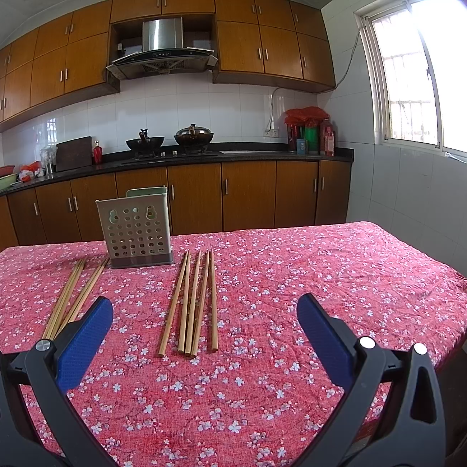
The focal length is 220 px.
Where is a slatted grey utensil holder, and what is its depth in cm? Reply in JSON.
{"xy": [134, 222], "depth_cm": 40.1}
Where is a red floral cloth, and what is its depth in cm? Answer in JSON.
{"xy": [250, 402], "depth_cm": 17.3}
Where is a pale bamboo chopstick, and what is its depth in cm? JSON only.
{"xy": [179, 284], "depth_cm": 36.8}
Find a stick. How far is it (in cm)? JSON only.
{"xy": [197, 268], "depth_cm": 41.6}
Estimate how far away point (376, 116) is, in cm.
117.2
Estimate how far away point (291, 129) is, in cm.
190.2
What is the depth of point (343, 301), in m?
0.29
